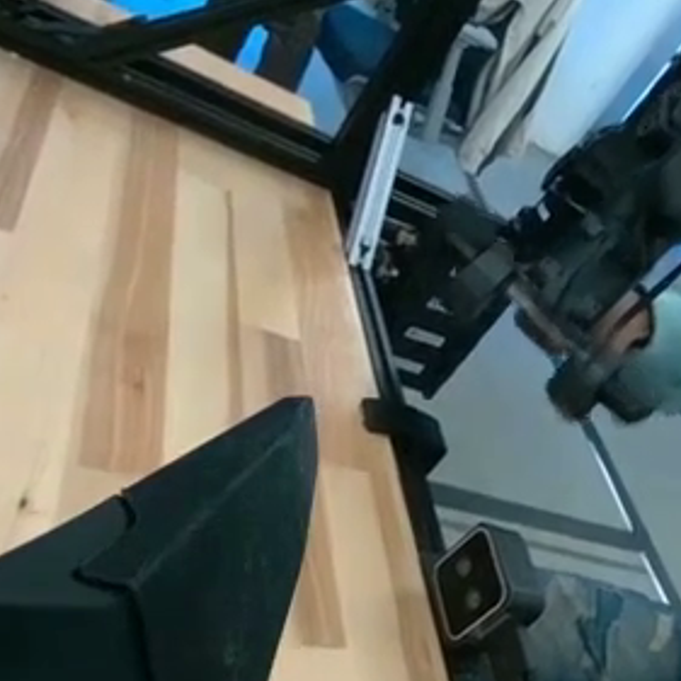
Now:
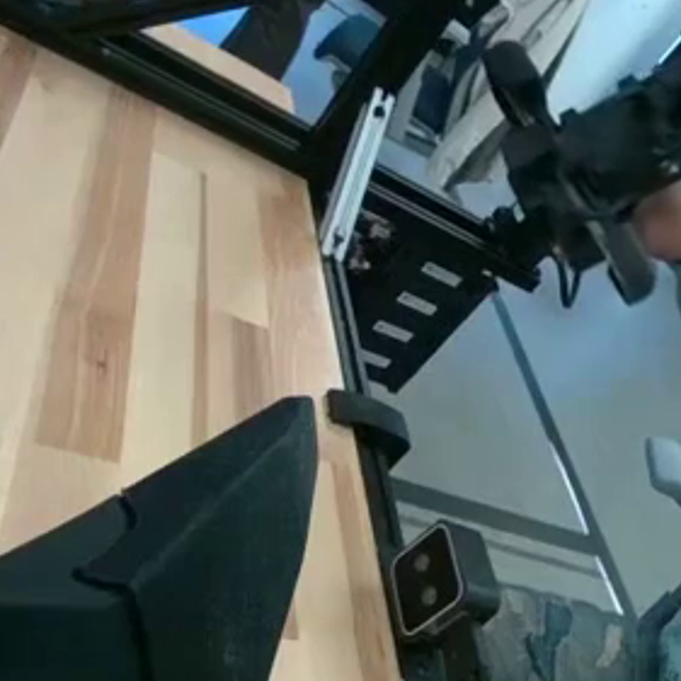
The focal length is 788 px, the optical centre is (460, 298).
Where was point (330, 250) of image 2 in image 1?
[357, 260]
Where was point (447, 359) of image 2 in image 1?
[480, 362]
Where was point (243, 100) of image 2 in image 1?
[262, 116]
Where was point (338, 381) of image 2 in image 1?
[372, 389]
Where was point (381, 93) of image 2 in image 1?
[400, 100]
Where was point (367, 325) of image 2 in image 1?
[398, 332]
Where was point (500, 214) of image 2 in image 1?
[525, 214]
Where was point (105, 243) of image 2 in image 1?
[136, 265]
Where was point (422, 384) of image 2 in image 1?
[458, 388]
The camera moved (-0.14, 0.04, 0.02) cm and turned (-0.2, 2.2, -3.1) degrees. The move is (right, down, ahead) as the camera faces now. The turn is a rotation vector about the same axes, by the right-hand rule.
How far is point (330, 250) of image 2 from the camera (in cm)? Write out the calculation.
Same point in image 1: (357, 260)
Lens distortion: small
Corrected for the turn = (357, 260) rotated by (0.2, -2.2, 3.1) degrees = (328, 251)
Disparity in x = 328 - 330 = -2 px, too small to triangulate
Estimated depth ≈ 63.5 cm
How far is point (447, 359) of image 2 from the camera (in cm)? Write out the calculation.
Same point in image 1: (480, 362)
Lens distortion: small
Corrected for the turn = (480, 362) rotated by (0.2, -2.2, 3.1) degrees = (446, 359)
Disparity in x = 446 - 447 = -1 px, too small to triangulate
Estimated depth ≈ 249.7 cm
